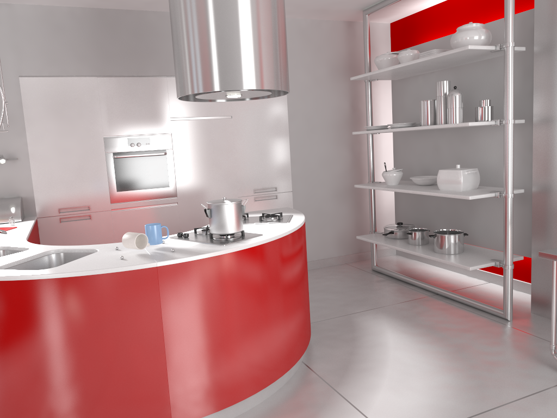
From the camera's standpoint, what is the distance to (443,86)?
12.0 feet

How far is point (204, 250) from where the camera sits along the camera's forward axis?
2315 millimetres

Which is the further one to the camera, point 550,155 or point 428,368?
point 550,155

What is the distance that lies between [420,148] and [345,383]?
2.65m

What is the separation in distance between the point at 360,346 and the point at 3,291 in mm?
2146

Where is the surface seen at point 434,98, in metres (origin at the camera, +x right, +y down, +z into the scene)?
(1.42, -1.00, 4.39)

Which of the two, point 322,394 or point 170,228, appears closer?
point 322,394

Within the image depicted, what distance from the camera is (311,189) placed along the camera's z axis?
202 inches

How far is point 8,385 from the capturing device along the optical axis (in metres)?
2.12

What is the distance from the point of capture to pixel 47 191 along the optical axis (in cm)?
410

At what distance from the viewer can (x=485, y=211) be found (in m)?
3.99

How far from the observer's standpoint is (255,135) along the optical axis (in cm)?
480

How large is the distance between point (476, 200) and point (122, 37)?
11.0ft

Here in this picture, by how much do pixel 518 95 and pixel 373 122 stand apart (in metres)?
1.91

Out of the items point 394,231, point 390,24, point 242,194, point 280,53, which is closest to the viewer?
point 280,53

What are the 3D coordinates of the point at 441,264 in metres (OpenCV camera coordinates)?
(1.67, 0.57, 4.95)

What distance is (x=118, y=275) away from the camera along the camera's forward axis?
2.08m

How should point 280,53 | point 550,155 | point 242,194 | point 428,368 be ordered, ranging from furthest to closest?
point 242,194
point 550,155
point 428,368
point 280,53

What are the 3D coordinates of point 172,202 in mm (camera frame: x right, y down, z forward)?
(-1000, -64, 4536)

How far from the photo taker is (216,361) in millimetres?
2322

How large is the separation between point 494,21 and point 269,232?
2541 millimetres

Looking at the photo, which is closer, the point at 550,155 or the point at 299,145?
the point at 550,155

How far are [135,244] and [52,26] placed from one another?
8.52 ft
